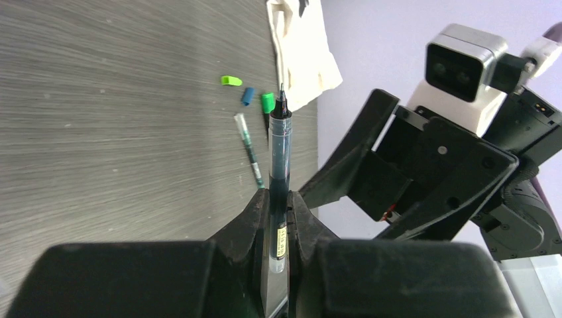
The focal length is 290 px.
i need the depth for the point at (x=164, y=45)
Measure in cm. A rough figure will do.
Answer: 31
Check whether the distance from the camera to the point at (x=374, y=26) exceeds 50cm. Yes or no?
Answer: Yes.
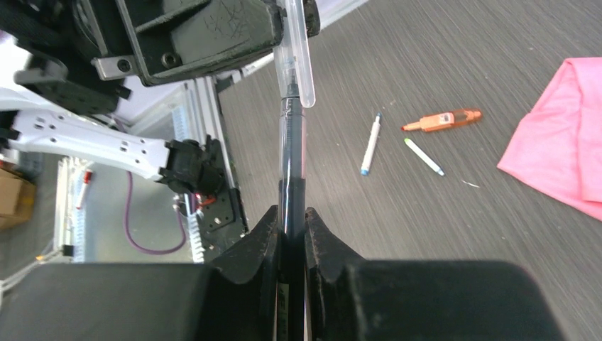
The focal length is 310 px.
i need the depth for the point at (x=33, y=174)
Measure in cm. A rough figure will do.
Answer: 256
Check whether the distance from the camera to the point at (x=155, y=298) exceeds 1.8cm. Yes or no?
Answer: Yes.
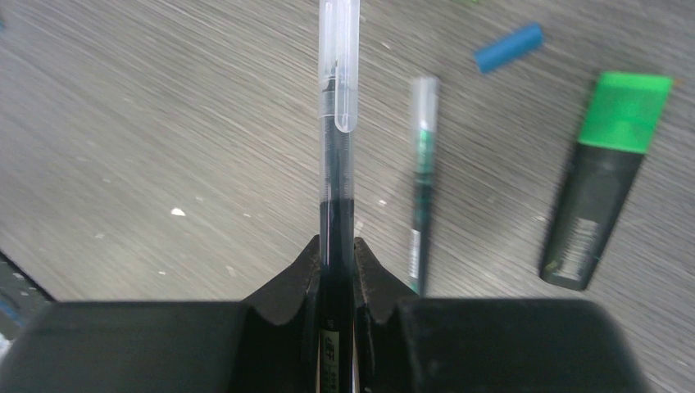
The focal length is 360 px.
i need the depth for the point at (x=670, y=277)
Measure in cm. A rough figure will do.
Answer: 17
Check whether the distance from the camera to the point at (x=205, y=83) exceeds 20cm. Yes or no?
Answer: Yes.
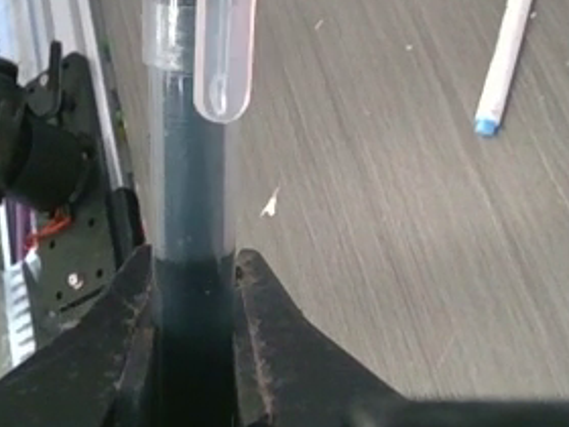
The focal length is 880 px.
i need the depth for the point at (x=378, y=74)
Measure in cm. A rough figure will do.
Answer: 53
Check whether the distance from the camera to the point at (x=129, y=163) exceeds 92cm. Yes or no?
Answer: No.
